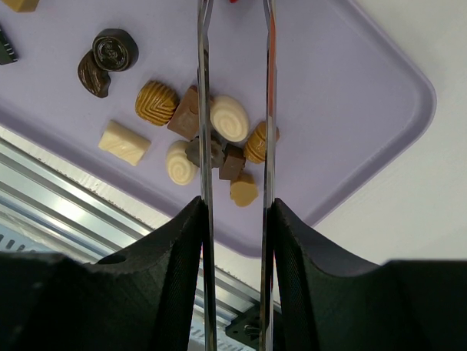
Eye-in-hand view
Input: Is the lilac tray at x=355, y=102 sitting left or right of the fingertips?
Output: right
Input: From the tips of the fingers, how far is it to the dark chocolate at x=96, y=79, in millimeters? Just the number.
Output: 140
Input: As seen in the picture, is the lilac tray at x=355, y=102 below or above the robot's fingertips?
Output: above
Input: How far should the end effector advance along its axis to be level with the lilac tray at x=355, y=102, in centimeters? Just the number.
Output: 10.4
